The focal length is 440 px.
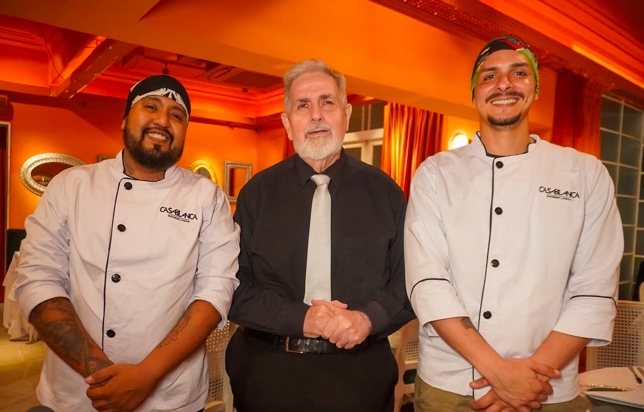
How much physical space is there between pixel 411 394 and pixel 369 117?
5.21 meters

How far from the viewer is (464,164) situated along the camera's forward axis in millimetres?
1454

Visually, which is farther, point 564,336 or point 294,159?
point 294,159

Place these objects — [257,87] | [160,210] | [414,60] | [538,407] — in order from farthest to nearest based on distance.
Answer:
[257,87], [414,60], [160,210], [538,407]

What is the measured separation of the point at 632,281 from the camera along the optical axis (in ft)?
20.1

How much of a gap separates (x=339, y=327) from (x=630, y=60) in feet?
18.1

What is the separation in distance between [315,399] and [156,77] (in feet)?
4.04

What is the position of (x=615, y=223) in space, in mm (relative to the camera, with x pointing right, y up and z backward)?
(896, -53, -1337)

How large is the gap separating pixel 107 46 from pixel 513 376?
464 cm

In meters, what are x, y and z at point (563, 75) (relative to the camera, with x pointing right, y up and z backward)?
(3.09, 1.66, -5.59)

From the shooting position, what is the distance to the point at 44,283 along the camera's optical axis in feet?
4.35

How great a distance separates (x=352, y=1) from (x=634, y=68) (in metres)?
3.67

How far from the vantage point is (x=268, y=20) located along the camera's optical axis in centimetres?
343

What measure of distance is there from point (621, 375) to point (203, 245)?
1.78 m

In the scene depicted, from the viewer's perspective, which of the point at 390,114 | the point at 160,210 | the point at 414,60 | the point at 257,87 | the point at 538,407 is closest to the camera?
the point at 538,407

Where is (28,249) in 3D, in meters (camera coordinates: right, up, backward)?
(-0.91, -0.13, -1.35)

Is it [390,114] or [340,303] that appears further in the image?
[390,114]

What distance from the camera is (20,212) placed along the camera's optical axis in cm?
662

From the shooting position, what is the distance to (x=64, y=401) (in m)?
1.37

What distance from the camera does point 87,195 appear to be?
1428 mm

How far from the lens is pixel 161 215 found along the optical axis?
1.45 meters

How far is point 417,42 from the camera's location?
14.7 feet

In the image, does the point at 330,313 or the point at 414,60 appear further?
the point at 414,60
